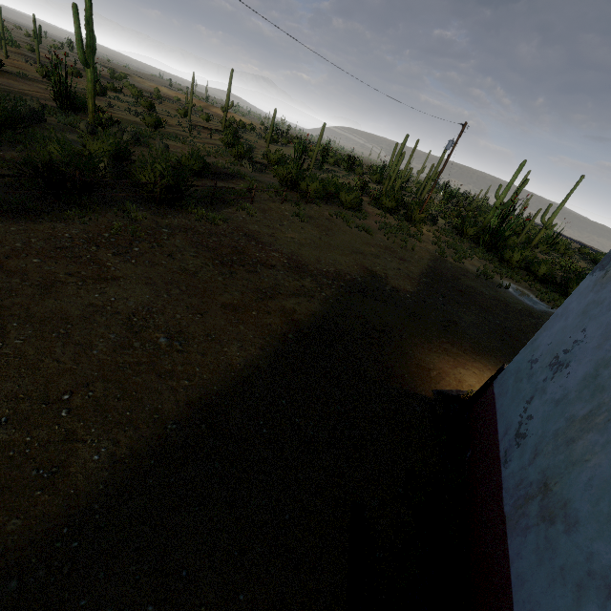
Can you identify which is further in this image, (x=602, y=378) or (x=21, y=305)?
(x=21, y=305)

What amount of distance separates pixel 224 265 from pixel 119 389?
16.1 feet

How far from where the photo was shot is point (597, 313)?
13.2 feet

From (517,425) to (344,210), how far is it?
63.8 feet

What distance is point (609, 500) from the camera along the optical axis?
8.16 ft

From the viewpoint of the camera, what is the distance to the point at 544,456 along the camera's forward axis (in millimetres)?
3480

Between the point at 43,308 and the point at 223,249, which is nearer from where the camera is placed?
the point at 43,308

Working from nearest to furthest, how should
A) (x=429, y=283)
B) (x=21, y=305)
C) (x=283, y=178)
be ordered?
(x=21, y=305) < (x=429, y=283) < (x=283, y=178)

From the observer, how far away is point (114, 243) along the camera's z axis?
794 cm

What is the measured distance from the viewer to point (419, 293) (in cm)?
1185

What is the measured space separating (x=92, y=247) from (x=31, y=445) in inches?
212

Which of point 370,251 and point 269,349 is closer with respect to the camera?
point 269,349

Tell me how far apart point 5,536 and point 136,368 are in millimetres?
2256

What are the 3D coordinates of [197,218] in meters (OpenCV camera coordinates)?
(-3.97, -3.20, 11.19)

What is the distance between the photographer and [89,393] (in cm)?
413

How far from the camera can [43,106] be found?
2167cm

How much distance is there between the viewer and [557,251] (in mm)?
46844

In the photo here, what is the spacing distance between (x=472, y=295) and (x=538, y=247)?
36.1 m

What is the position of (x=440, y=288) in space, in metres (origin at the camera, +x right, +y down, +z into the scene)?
(5.97, -0.74, 13.51)

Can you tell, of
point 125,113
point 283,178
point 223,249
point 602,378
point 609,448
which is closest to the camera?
point 609,448

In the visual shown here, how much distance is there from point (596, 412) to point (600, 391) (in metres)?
0.25

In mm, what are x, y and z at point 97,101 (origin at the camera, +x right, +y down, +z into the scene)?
(-26380, -25895, 38812)

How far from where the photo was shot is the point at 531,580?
2.77 m
